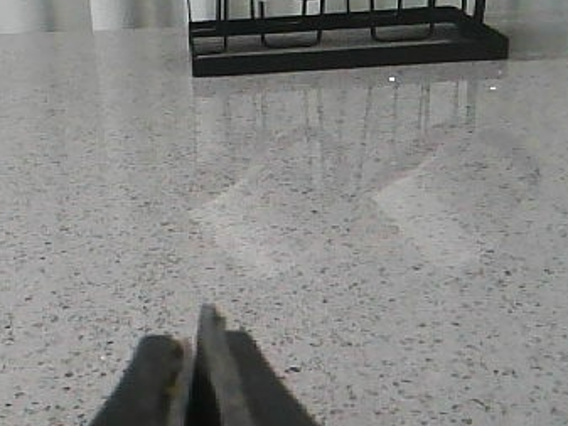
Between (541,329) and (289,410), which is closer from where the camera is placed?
(289,410)

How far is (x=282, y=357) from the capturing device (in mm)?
275

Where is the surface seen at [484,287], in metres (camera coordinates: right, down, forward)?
(0.073, 0.027, 0.317)

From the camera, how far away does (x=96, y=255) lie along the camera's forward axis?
34.4 cm

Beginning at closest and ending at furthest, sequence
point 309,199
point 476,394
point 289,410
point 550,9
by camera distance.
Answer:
point 289,410, point 476,394, point 309,199, point 550,9

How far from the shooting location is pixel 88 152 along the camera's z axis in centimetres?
46.0

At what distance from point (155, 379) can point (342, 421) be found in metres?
0.15

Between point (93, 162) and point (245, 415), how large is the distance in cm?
36.8

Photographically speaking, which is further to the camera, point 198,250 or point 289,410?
point 198,250

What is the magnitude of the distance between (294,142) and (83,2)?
15.10 inches

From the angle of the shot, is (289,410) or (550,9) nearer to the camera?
(289,410)

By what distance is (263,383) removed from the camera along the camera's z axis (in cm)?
10.2

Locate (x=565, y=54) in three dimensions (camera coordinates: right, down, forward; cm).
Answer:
(19.9, -11.4, 62.0)

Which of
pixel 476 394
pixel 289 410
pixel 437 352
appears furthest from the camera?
pixel 437 352

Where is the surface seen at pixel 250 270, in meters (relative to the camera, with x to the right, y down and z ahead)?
(-0.013, 0.023, 0.331)

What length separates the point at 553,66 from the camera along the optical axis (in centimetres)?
59.2

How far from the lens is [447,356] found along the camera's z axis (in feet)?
0.91

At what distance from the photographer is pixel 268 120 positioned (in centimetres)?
50.1

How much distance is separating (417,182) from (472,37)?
28.9 centimetres

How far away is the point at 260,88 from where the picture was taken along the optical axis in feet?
1.85

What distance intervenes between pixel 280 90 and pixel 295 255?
0.24 metres

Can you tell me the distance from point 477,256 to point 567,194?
0.08m

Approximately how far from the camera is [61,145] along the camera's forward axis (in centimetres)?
46.9
